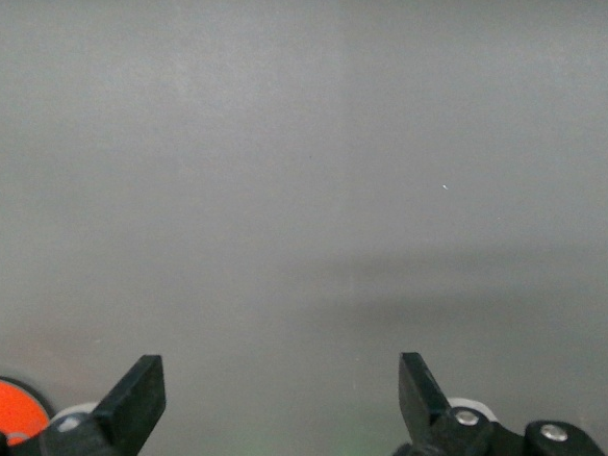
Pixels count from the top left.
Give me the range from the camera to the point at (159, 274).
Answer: 57.5 centimetres
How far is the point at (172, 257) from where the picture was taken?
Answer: 57.1 centimetres
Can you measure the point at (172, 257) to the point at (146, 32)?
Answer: 29.9 centimetres
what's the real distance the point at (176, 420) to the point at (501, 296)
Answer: 52.3 centimetres
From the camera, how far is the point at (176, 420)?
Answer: 61.7 centimetres
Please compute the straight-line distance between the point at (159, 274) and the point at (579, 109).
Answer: 62.4 centimetres
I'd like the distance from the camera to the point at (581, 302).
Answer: 59.0 centimetres
